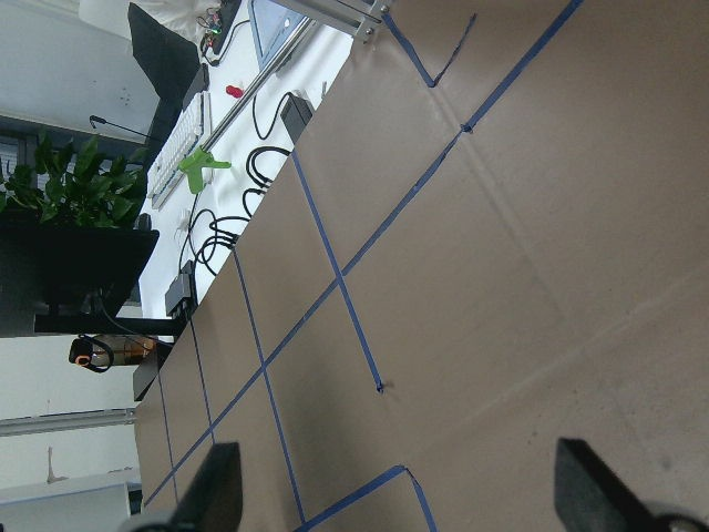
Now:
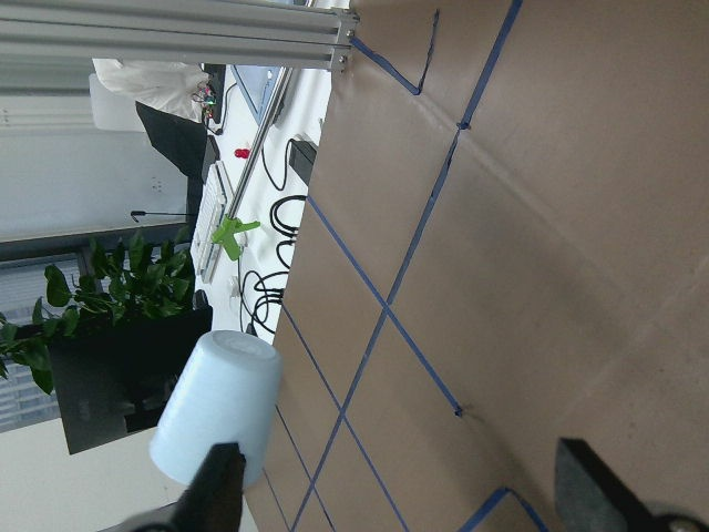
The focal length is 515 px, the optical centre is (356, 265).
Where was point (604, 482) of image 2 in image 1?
on the gripper
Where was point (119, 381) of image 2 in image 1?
[41, 278]
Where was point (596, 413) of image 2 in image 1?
[506, 417]
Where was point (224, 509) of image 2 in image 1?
on the gripper
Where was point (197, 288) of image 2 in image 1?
[143, 211]
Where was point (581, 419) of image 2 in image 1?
[491, 419]
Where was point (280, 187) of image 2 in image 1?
[263, 136]
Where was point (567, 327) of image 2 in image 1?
[504, 335]
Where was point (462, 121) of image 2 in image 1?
[466, 124]
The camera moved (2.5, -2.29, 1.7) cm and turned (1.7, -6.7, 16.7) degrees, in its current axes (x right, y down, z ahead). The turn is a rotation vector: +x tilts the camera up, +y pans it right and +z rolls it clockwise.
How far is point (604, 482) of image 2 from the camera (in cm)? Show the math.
Match in image 1: it moves with the camera, so can't triangulate
Estimated depth ≈ 11.8 cm
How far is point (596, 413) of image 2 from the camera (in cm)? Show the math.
Match in image 1: (506, 417)
Lens distortion: small
Without the rotation = (506, 417) rotated by (-1.7, 6.7, -16.7) degrees = (617, 380)
Disparity in y = 380 - 413 = -33 px
Pixels from centre = 380 - 265 = 115 px
Depth = (focal length · move down - pixels from centre · move ahead) / disparity = (515 · (-2.29) - 115 · 1.7) / (-33) = (-1179.35 - 195.5) / (-33) = -1374.85 / (-33) = 41.7 cm
